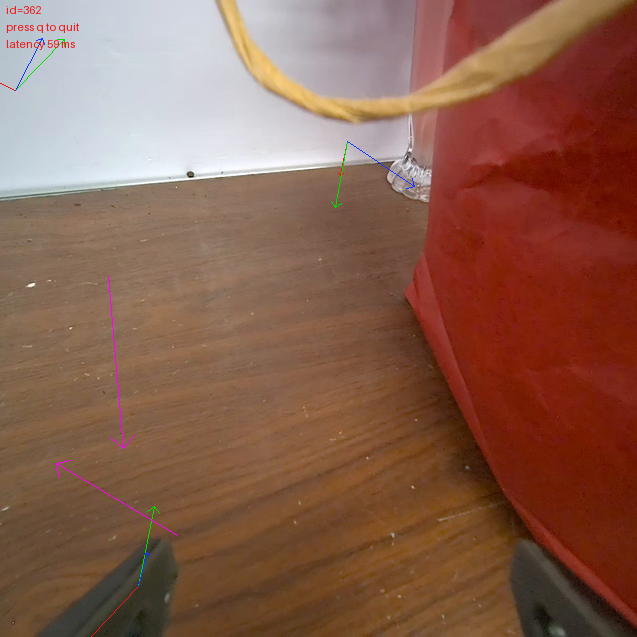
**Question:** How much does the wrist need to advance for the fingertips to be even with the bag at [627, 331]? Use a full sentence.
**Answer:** The bag at [627, 331] lies ahead of the gripper tips, along the gripper axis, by 0.040 meters.

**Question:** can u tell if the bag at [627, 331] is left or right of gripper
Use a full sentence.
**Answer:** Relative to the end effector, the bag at [627, 331] falls on the right.

